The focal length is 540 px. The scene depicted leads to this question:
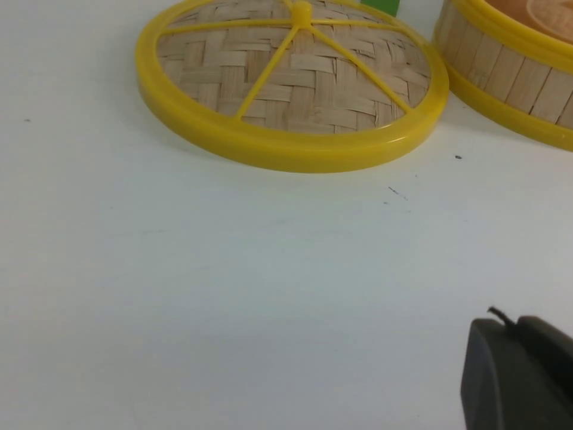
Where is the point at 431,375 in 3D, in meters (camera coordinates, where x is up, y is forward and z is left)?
(-0.075, 0.251, -0.068)

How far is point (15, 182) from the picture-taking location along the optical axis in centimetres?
31.3

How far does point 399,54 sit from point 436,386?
0.27 meters

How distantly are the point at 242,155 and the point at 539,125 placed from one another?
0.23 metres

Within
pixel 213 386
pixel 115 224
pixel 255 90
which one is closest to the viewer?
pixel 213 386

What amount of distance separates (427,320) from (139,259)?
0.497 ft

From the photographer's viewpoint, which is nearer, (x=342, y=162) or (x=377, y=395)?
(x=377, y=395)

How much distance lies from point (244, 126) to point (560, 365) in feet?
0.90

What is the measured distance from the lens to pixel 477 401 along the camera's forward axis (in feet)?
0.35

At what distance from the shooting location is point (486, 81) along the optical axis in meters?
0.42

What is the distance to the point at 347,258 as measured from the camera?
30.0 centimetres

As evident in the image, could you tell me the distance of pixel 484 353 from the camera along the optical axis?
102 millimetres

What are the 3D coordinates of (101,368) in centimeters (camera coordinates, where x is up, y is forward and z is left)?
(-6.7, 23.5, 8.0)

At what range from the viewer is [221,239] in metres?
0.30

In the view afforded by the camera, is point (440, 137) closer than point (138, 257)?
No

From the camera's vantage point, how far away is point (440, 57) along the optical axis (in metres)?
0.45

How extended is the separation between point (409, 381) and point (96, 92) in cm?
29.0

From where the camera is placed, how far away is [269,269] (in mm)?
287

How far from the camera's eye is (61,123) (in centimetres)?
35.8

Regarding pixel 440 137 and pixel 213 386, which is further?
pixel 440 137

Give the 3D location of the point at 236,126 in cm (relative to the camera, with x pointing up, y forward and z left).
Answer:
(5.7, 34.5, 3.2)

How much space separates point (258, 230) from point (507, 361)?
219 millimetres

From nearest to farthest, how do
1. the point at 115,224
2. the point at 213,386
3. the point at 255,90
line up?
the point at 213,386 < the point at 115,224 < the point at 255,90
